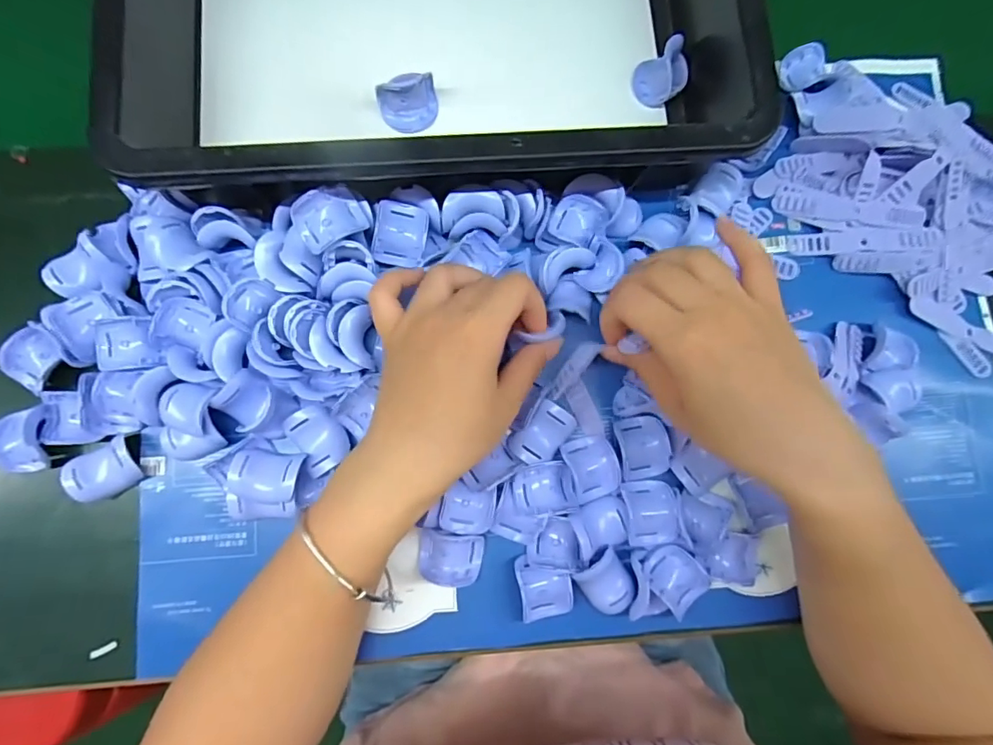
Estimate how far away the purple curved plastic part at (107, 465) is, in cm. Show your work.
Edges: (65, 492), (133, 458)
True size ≈ 4.4 cm
Apparent size = sqrt((133 - 65)^2 + (492 - 458)^2) = 76 px
Focal length ≈ 510 px
Distance = focal length * true size / apparent size = 510 * 4.4 / 76 = 29.5 cm
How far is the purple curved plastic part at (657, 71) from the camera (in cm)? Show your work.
Edges: (631, 86), (684, 41)
True size ≈ 4.7 cm
Apparent size = sqrt((684 - 631)^2 + (86 - 41)^2) = 70 px
Distance = focal length * true size / apparent size = 510 * 4.7 / 70 = 34.2 cm
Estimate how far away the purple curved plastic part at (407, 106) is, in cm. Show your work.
Edges: (376, 101), (438, 101)
True size ≈ 3.9 cm
Apparent size = 438 - 376 = 62 px
Distance = focal length * true size / apparent size = 510 * 3.9 / 62 = 32.1 cm
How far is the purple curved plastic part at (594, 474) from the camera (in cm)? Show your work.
Edges: (581, 435), (604, 497)
True size ≈ 3.9 cm
Apparent size = sqrt((604 - 581)^2 + (497 - 435)^2) = 66 px
Distance = focal length * true size / apparent size = 510 * 3.9 / 66 = 30.1 cm
